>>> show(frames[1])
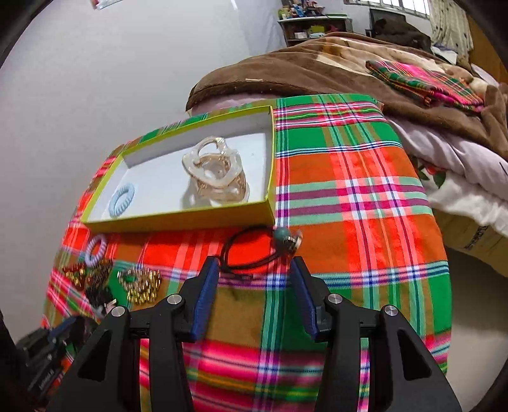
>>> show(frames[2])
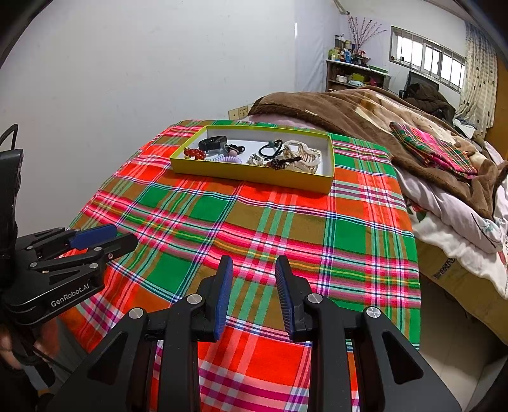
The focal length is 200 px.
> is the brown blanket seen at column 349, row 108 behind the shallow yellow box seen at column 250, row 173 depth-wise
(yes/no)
yes
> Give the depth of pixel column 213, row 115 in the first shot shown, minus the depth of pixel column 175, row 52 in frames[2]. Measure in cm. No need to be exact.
-38
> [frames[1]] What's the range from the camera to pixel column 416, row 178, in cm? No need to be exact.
14
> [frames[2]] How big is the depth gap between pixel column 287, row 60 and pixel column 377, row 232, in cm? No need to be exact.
105
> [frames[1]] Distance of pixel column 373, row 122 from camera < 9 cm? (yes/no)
no
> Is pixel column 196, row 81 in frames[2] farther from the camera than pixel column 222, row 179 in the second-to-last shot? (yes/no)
yes
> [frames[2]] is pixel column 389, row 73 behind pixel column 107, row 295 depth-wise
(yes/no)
yes
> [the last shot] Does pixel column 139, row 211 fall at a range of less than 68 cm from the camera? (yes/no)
yes
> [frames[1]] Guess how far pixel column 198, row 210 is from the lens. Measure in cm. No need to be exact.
14
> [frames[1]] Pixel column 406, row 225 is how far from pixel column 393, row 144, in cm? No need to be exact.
10
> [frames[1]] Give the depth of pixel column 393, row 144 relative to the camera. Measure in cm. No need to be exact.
16
